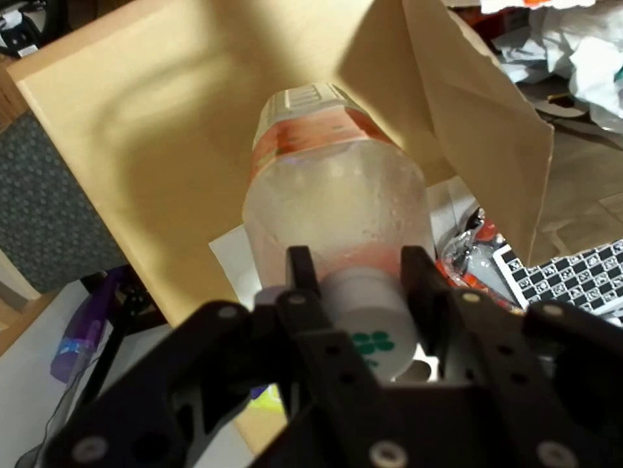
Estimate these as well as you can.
**Could you check which is nearer to the camera, the bottle seen at x=339, y=195 or pixel x=534, y=82?**
The bottle seen at x=339, y=195

**How far away does pixel x=328, y=253 sit from the point where this was shot?**
About 17.3 cm

**Which one is closer to the lens, pixel x=297, y=424 or pixel x=418, y=84, in this image?**
Pixel x=297, y=424

